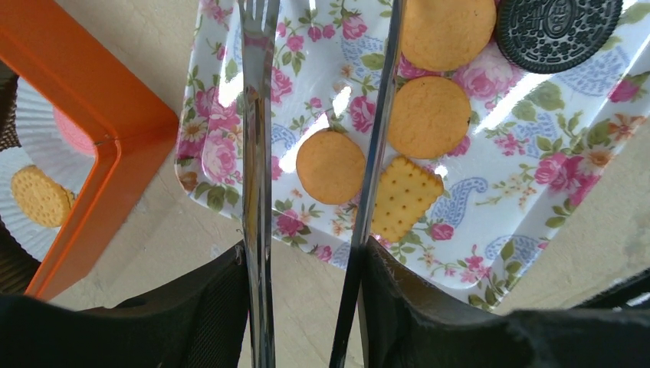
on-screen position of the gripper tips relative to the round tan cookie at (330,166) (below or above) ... Below.
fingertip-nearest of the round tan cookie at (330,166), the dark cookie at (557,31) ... The round tan cookie.
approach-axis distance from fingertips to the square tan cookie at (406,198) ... 1.5 inches.
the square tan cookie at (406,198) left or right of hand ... Right.
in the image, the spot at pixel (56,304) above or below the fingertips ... Below.
